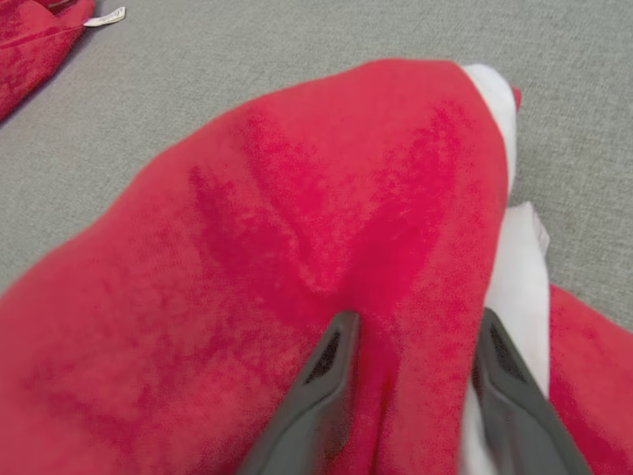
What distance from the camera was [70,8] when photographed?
399 millimetres

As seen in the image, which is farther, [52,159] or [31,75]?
[31,75]

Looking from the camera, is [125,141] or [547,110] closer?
[547,110]

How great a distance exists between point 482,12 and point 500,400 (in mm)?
202

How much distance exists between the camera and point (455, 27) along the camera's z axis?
210mm

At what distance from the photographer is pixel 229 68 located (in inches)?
10.61

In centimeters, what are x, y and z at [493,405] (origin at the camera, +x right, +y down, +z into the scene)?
(3.3, 3.1, 7.4)

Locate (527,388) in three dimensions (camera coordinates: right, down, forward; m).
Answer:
(0.039, 0.028, 0.073)

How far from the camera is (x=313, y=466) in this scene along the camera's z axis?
0.069 m

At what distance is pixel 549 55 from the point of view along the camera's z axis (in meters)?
0.175

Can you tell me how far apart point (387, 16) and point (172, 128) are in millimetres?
129

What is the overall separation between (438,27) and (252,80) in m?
0.101

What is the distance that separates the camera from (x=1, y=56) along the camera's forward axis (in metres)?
0.350

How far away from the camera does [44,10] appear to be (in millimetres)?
376

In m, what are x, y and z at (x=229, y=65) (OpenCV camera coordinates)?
(-0.047, -0.097, 0.271)

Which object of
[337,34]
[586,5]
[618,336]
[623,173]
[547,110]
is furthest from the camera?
[337,34]

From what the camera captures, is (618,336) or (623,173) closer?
(618,336)

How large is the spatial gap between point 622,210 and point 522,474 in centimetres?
10.5

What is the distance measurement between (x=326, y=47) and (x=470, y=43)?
3.11 inches

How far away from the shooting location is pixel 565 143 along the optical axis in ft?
0.482

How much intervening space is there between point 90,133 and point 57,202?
0.051 m

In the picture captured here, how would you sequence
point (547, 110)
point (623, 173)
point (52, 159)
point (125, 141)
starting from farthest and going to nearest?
point (52, 159) > point (125, 141) > point (547, 110) > point (623, 173)

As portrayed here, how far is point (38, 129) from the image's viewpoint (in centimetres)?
33.0
